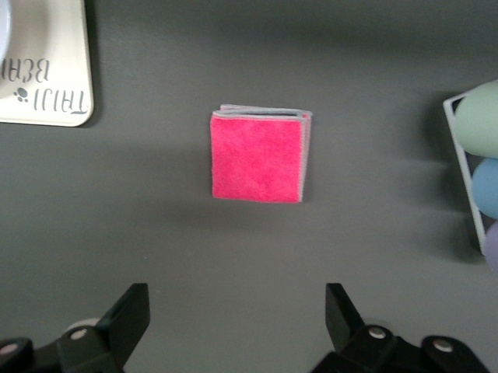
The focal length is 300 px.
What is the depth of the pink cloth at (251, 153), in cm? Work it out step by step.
Real size: about 12.3 cm
Opposite edges: (212, 151), (306, 157)
Size in the image = sqrt((306 - 212)^2 + (157 - 151)^2) = 94 px
Depth = focal length * real size / size in the image = 300 * 12.3 / 94 = 39.3 cm
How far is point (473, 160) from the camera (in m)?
0.37
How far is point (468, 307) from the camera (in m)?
0.43
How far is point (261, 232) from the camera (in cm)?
43.3
